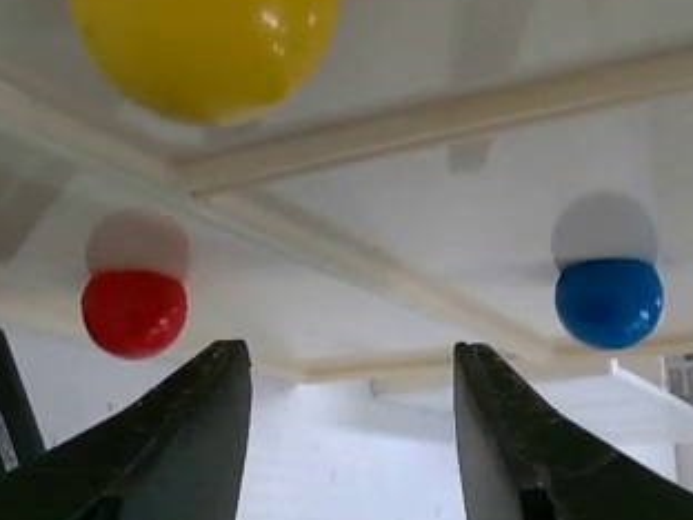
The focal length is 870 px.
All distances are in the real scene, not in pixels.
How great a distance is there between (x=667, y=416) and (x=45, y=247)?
337mm

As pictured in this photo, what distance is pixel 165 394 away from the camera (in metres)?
0.117

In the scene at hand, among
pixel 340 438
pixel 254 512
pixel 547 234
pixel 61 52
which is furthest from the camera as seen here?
pixel 340 438

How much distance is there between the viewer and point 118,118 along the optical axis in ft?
0.307

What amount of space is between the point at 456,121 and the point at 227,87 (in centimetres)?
3.6

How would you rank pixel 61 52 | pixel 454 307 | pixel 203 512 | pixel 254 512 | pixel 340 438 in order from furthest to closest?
pixel 340 438 → pixel 254 512 → pixel 454 307 → pixel 203 512 → pixel 61 52

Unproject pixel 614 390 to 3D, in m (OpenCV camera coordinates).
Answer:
(0.096, 0.047, 0.308)

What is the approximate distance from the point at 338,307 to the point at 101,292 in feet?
0.167

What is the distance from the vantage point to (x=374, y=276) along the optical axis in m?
0.154

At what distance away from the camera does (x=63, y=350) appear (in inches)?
7.81

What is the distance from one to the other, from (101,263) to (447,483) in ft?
0.810

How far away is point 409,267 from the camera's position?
15.4 centimetres

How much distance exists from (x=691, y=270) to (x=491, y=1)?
0.101 metres

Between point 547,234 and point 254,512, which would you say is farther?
point 254,512

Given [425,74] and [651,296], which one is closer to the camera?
[425,74]

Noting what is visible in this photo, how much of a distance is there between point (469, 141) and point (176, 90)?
43mm

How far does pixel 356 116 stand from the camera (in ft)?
0.308

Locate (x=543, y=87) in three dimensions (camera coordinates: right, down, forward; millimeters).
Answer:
(20, -17, 87)

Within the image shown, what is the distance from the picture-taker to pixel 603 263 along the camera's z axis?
0.150 m

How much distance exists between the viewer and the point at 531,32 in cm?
7.7

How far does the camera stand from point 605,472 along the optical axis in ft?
0.280

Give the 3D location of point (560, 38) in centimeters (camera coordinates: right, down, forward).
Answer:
(2.0, -2.0, 7.8)

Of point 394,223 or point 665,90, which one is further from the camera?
point 394,223
